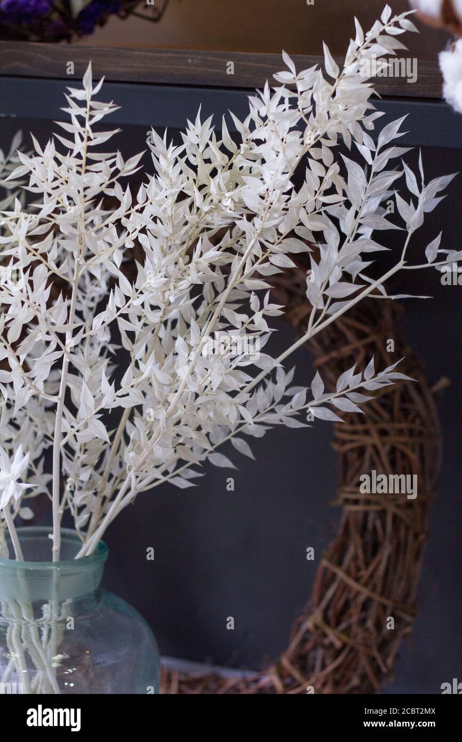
> Distance from the wicker wreath at [365, 521] to point [322, 291]?
About 10.9 inches
> i need the depth for the wicker wreath at [365, 521]
About 34.7 inches
> quick q: point [279, 560] under 20 inches from the cam?
No
> Please report the distance between the lens and point [322, 291].
About 26.8 inches
> Could you work out the distance between point [279, 560] and point [419, 394]?
About 9.3 inches
> How far is point [273, 612] from me, looking through this camera?
About 40.1 inches
> How far does point [419, 394] lie from the point of view of this shot?
About 35.0 inches
